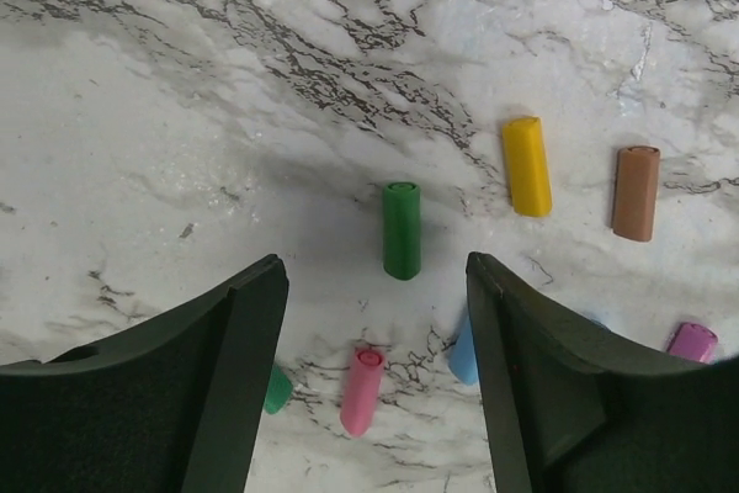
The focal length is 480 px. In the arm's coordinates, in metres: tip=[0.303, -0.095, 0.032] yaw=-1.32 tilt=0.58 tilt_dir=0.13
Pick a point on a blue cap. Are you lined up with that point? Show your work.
Blue cap: pixel (463, 369)
Going straight down, the gripper lands at: (373, 243)
Offset right in the image ≈ 0.032 m
Offset up in the image ≈ -0.048 m
Image right, in the arm's axes = (cos(yaw), sin(yaw)) = (cos(-1.32), sin(-1.32)) = (0.248, -0.969)
Image up, in the arm's axes = (-sin(yaw), cos(yaw)) = (0.969, 0.248)
Move = offset right × image right + offset up × image up = 0.032 × (0.248, -0.969) + (-0.048) × (0.969, 0.248) = (-0.039, -0.043) m
New position = tip + move = (0.303, -0.095) + (-0.039, -0.043) = (0.264, -0.138) m
Length of the move = √((-0.039)² + (-0.043)²) = 0.058 m
Lined up (within 0.02 m)? 0.058 ≥ 0.02, so no
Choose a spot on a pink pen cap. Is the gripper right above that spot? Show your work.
Pink pen cap: pixel (360, 401)
Going straight down, the gripper lands at: (373, 243)
Offset right in the image ≈ -0.006 m
Offset up in the image ≈ -0.061 m
Image right, in the arm's axes = (cos(yaw), sin(yaw)) = (cos(-1.32), sin(-1.32)) = (0.248, -0.969)
Image up, in the arm's axes = (-sin(yaw), cos(yaw)) = (0.969, 0.248)
Move = offset right × image right + offset up × image up = -0.006 × (0.248, -0.969) + (-0.061) × (0.969, 0.248) = (-0.061, -0.009) m
New position = tip + move = (0.303, -0.095) + (-0.061, -0.009) = (0.242, -0.104) m
Length of the move = √((-0.061)² + (-0.009)²) = 0.062 m
Lined up (within 0.02 m)? 0.062 ≥ 0.02, so no
